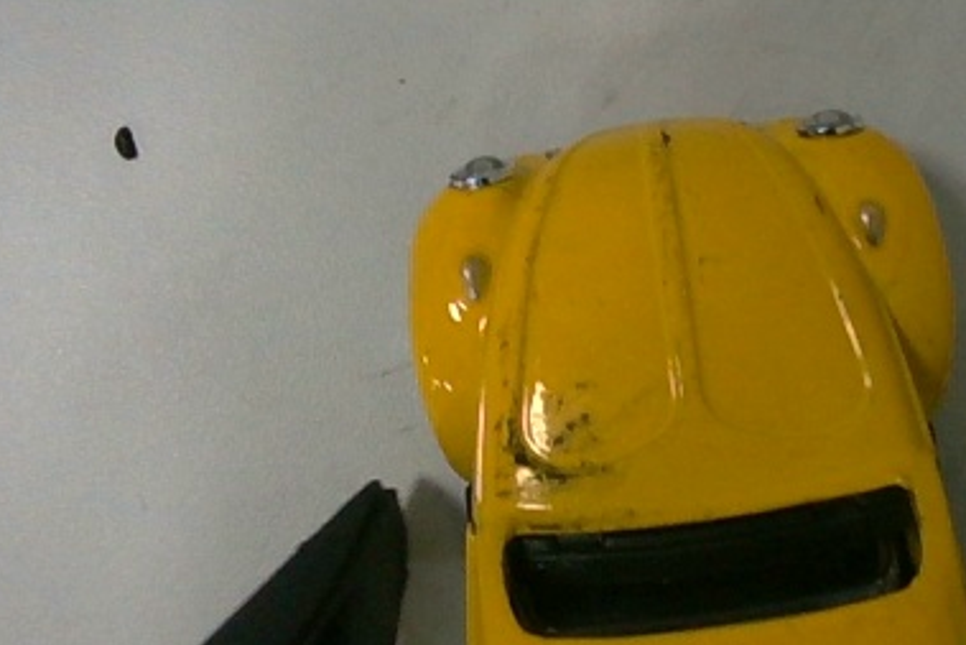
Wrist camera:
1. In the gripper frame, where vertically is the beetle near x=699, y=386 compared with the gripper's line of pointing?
Up 2.0 cm.
